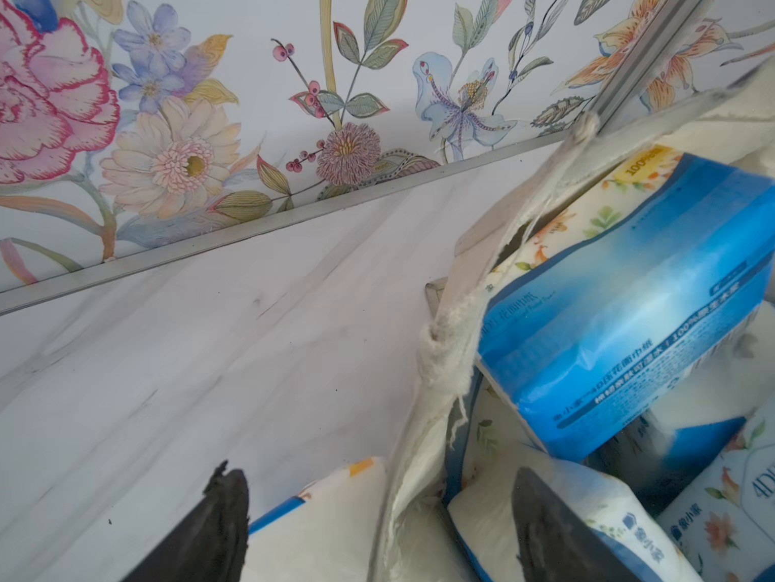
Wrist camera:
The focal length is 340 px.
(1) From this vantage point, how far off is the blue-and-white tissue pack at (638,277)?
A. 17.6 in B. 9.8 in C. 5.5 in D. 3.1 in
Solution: C.
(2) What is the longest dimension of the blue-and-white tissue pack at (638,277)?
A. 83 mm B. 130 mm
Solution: B.
